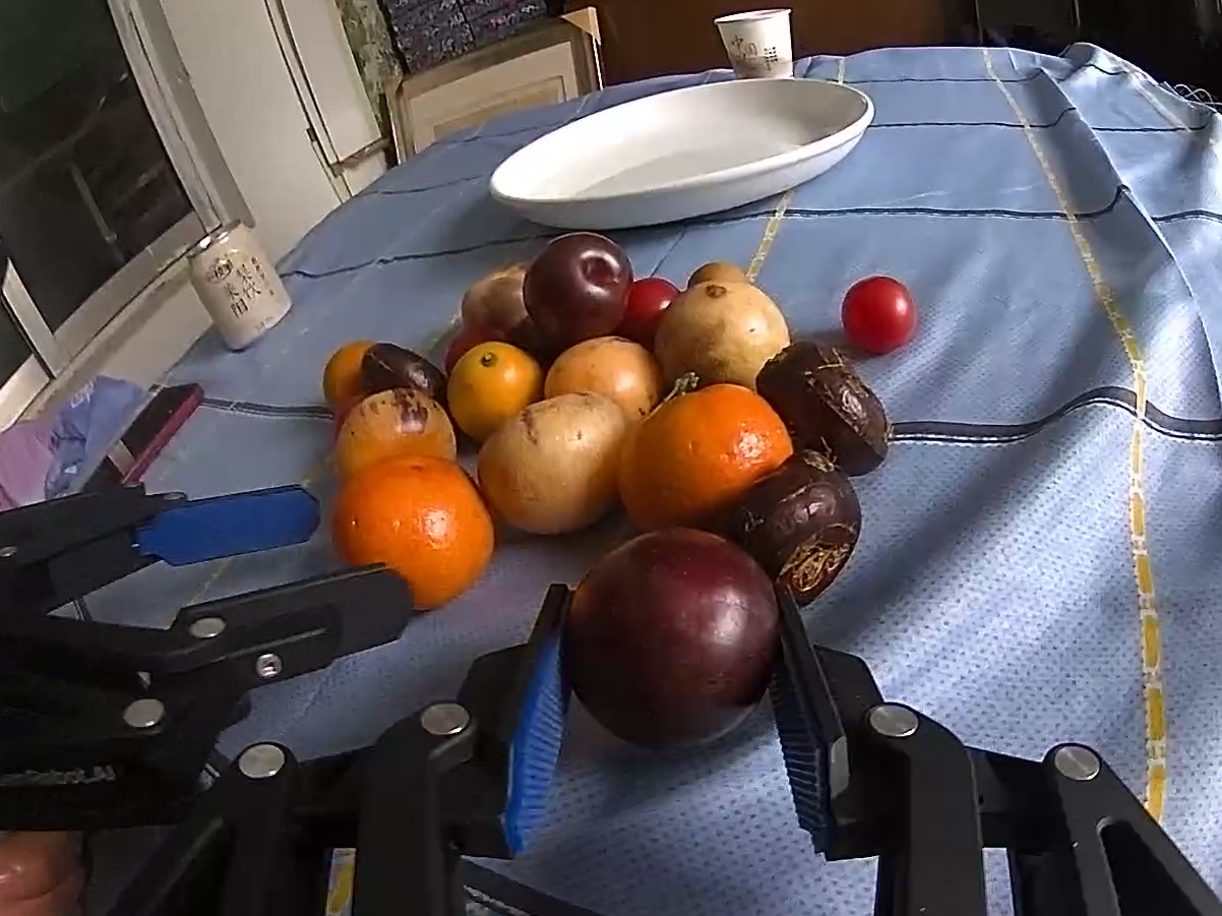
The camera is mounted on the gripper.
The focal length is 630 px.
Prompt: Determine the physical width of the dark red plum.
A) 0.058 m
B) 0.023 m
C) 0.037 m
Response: C)

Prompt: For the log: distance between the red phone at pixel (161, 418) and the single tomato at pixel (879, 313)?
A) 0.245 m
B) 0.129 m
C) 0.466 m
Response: C)

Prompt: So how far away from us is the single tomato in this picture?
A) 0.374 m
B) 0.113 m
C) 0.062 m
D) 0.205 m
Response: D)

